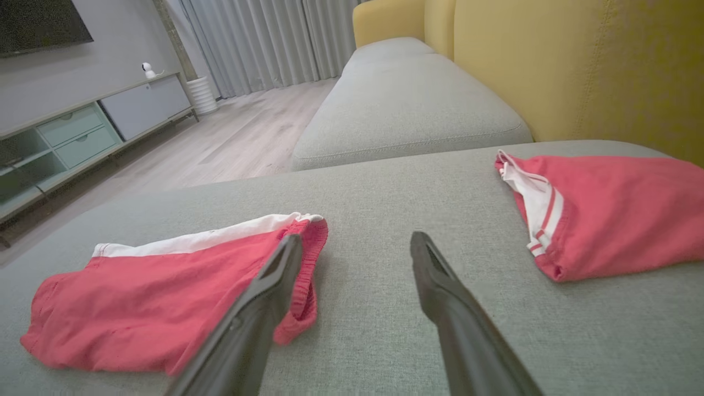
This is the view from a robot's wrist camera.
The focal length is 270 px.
pixel <561, 177> vs pixel <320, 319> nearer:
pixel <320, 319>
pixel <652, 182> camera distance:
9.4 inches
pixel <164, 303> vs pixel <88, 153> closest:
pixel <164, 303>
